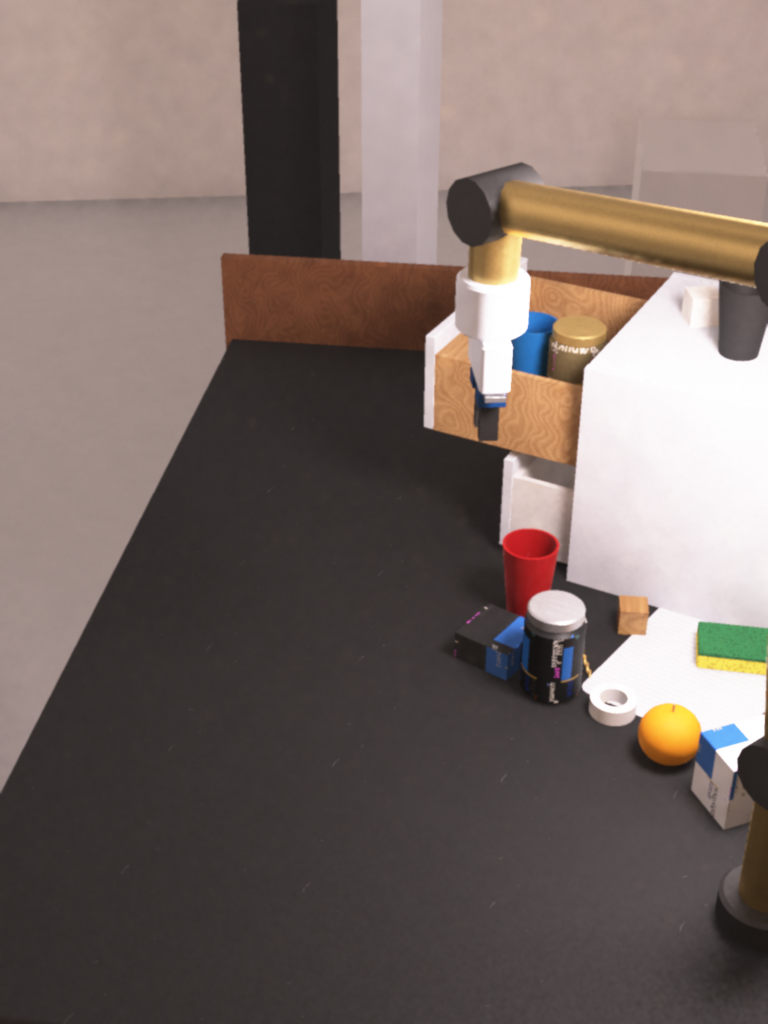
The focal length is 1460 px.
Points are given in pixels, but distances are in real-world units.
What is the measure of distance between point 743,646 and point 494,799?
377 millimetres

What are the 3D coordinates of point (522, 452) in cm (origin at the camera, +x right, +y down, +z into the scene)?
(17.1, -7.3, 180.6)

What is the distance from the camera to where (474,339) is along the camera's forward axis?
1.417 metres

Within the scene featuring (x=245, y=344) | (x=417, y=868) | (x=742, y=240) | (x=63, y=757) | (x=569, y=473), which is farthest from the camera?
(x=245, y=344)

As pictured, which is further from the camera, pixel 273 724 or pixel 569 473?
pixel 569 473

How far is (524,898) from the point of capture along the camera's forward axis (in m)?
1.398

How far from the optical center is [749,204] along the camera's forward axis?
11.357ft

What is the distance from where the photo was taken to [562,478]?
1991 millimetres

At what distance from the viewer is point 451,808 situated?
1.501 m

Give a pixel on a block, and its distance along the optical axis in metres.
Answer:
(701, 306), 1.765 metres

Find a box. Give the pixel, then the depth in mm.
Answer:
[492, 641], 1676 mm

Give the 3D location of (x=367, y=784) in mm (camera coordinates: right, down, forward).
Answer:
(-17, 285, 1530)

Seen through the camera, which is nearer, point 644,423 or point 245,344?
point 644,423

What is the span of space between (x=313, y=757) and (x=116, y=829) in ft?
0.728

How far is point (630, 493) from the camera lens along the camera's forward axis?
1736 mm

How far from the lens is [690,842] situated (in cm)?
146.1

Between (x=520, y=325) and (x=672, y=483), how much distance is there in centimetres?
40.6

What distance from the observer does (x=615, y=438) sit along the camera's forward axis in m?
1.710

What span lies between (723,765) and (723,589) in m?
0.336
